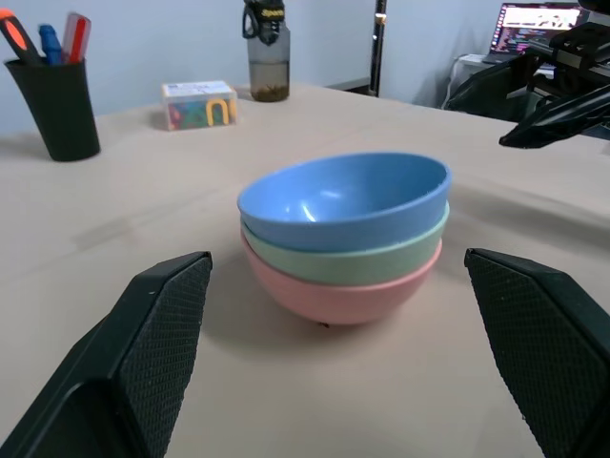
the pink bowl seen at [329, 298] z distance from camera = 20.2 centimeters
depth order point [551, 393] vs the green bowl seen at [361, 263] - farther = the green bowl seen at [361, 263]
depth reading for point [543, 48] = 27.5 centimeters
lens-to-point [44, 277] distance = 29.1 centimeters
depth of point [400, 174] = 27.0 centimeters
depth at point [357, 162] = 28.8 centimeters
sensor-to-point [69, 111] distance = 46.0 centimeters
